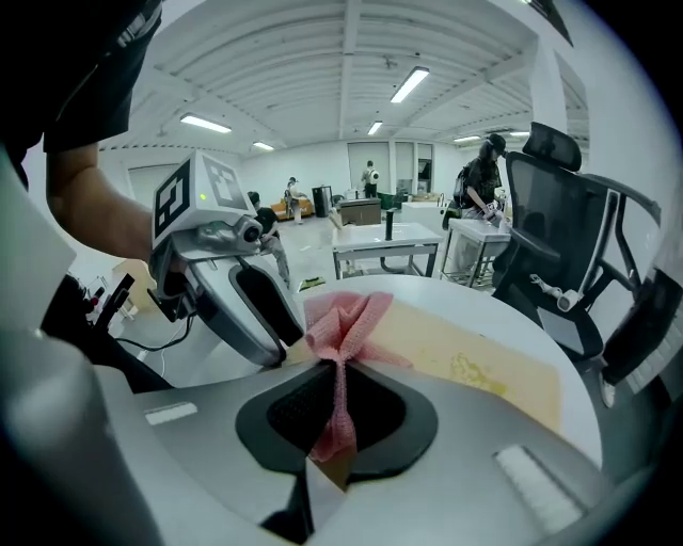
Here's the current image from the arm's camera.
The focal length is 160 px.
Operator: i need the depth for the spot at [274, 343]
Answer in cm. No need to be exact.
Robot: roughly 12 centimeters
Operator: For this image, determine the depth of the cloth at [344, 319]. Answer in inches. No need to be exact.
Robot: roughly 4 inches
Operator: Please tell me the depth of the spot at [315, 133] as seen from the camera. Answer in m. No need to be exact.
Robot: roughly 3.73 meters
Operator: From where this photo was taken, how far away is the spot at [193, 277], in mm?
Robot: roughly 100 millimeters
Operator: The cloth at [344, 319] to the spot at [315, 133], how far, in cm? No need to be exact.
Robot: roughly 555 centimeters
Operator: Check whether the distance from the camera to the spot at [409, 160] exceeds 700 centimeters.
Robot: no
